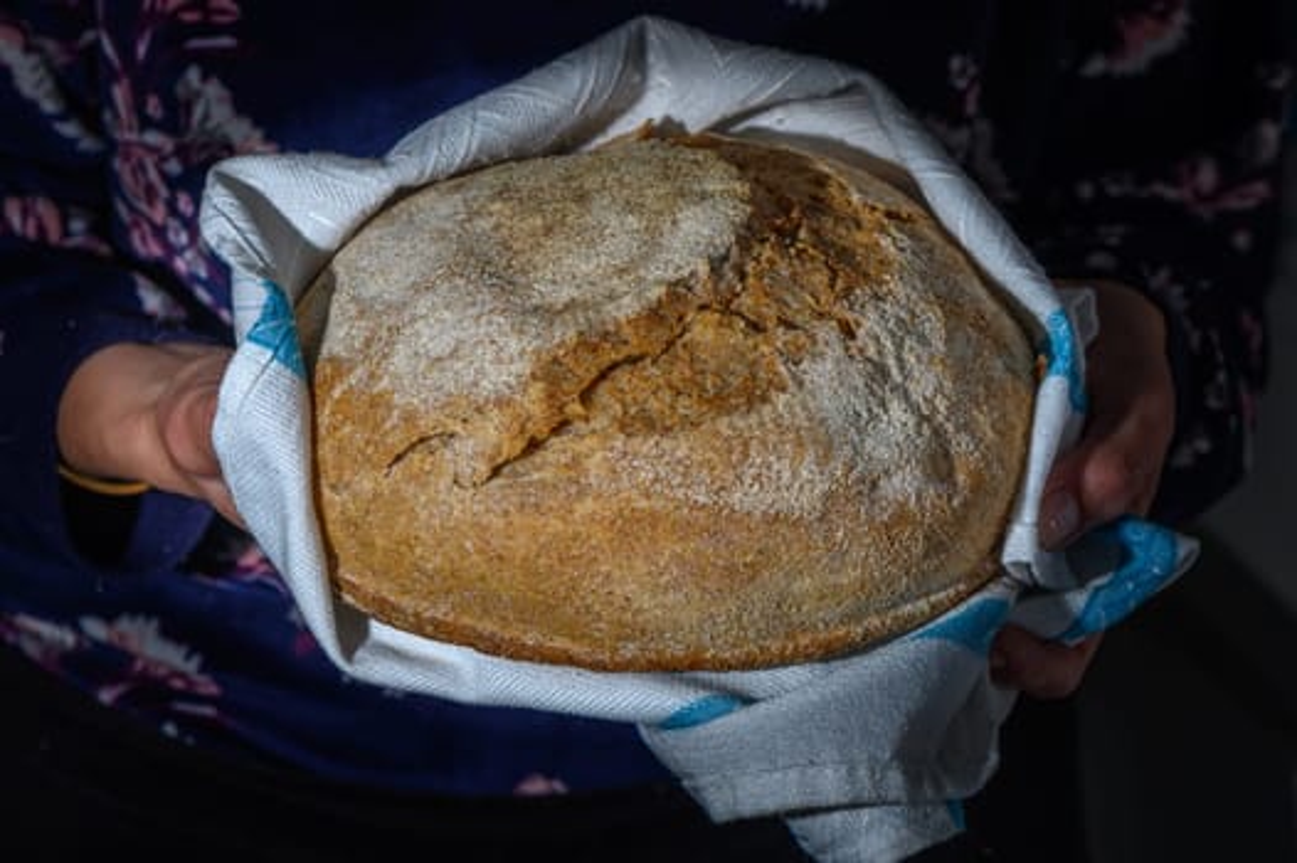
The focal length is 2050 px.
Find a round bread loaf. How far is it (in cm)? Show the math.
Position in the image: (664, 408)
Edges: (319, 408), (1029, 413)
Apparent span = √((1029 − 319)² + (413 − 408)²) = 710 px
Actual span ≈ 24.0 cm
Distance = focal length × actual span ÷ apparent span = 2050 × 24.0 ÷ 710 = 69.3 cm
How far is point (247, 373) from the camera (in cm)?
68.5
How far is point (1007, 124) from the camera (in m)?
0.956
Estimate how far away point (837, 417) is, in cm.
68.6
